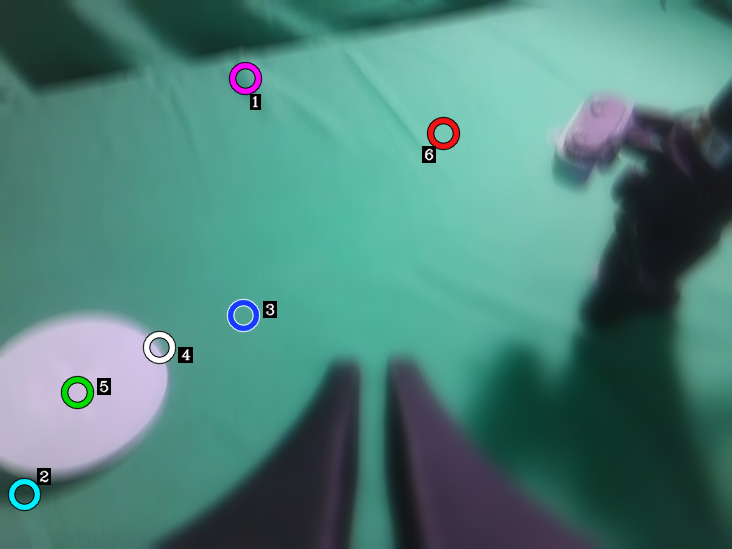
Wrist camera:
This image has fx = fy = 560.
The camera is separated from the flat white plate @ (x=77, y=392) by 38.0 cm.
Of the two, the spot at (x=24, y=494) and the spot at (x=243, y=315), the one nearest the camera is the spot at (x=24, y=494).
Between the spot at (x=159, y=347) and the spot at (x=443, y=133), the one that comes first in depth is the spot at (x=159, y=347).
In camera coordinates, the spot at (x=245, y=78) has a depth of 65.5 cm.
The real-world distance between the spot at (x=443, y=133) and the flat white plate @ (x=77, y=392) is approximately 41.3 cm.
